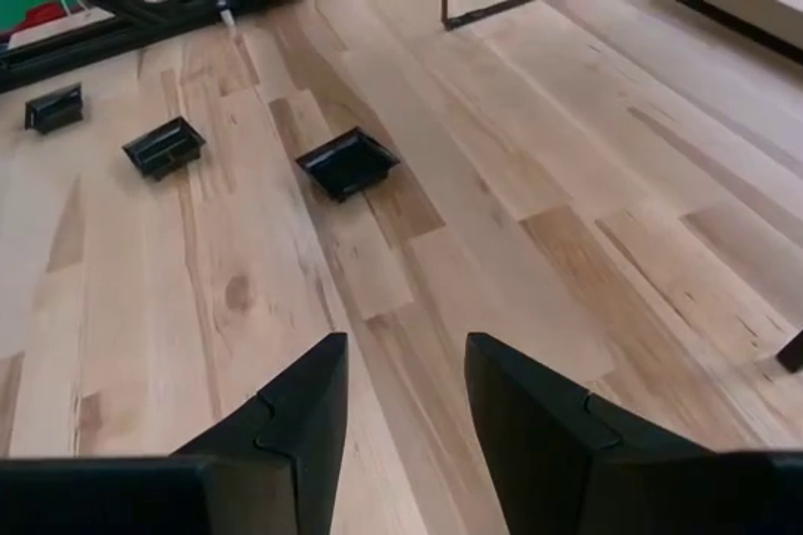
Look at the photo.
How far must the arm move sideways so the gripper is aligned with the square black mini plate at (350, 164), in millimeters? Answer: 25 millimeters left
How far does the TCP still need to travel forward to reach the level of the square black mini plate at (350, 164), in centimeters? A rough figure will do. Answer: 29 centimeters
